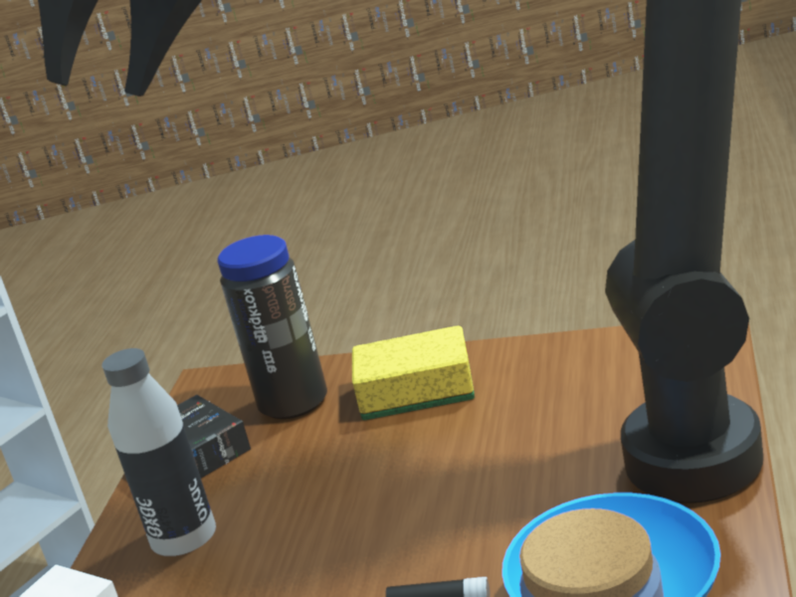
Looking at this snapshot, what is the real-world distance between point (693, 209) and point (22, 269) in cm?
296.5

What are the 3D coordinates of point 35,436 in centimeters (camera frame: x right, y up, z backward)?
(-56.8, -21.6, -205.8)

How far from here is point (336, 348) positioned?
2.76m

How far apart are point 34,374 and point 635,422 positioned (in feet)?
4.18

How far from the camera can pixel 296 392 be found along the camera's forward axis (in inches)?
42.28

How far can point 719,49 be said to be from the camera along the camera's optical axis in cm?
76.6

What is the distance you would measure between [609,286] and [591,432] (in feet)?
0.47

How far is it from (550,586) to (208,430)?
46.5cm

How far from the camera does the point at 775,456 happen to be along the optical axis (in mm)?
2131

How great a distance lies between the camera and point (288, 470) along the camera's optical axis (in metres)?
1.02

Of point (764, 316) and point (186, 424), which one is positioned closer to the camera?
point (186, 424)

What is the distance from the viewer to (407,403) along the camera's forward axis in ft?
3.47

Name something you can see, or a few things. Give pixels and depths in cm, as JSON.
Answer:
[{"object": "sponge", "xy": [411, 373], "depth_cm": 104.5}]

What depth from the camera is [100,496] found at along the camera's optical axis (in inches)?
95.94

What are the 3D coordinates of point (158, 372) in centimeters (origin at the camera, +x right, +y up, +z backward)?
(-51.5, -16.0, -283.0)

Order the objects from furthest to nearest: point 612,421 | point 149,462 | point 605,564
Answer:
point 612,421
point 149,462
point 605,564

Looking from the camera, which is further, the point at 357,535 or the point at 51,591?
the point at 357,535

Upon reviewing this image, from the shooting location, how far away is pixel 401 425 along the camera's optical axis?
1.05 meters
